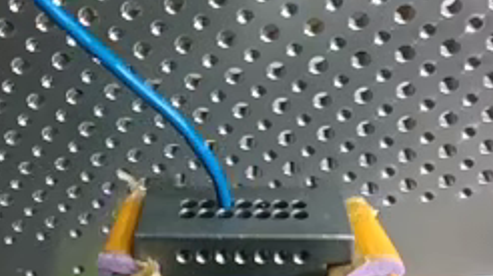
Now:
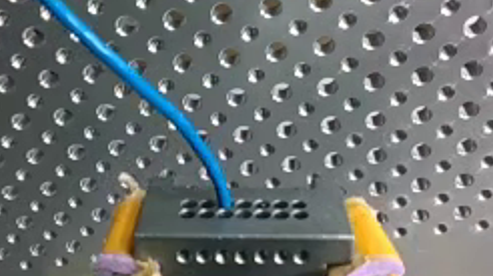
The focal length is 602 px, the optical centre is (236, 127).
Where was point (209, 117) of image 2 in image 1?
[209, 95]
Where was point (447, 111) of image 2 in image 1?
[429, 86]
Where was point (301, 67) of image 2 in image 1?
[293, 46]
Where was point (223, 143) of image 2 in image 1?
[222, 118]
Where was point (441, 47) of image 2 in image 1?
[421, 26]
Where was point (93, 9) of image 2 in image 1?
out of view
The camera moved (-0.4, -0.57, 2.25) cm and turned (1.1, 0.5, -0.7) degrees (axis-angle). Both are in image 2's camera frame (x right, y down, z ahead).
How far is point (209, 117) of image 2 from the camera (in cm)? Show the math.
In image 1: (209, 95)
Lens distortion: small
Without the rotation = (209, 95) rotated by (-1.1, -0.5, 0.7) degrees = (204, 106)
Parallax in y = 106 - 117 = -11 px
Pixels from centre = 106 - 127 = -21 px
Depth = (focal length * move down - pixels from centre * move ahead) / parallax = (602 * (-0.57) - (-21) * 2.25) / (-11) = (-343.14 - (-47.25)) / (-11) = -295.89 / (-11) = 26.9 cm
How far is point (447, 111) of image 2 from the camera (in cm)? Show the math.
In image 1: (429, 86)
Lens distortion: small
Without the rotation = (429, 86) rotated by (-1.1, -0.5, 0.7) degrees = (423, 100)
Parallax in x = 423 - 447 = -24 px
Pixels from centre = 423 - 236 = 187 px
Depth = (focal length * move right - pixels from centre * move ahead) / parallax = (602 * (-0.4) - 187 * 2.25) / (-24) = (-240.8 - 420.75) / (-24) = -661.55 / (-24) = 27.6 cm
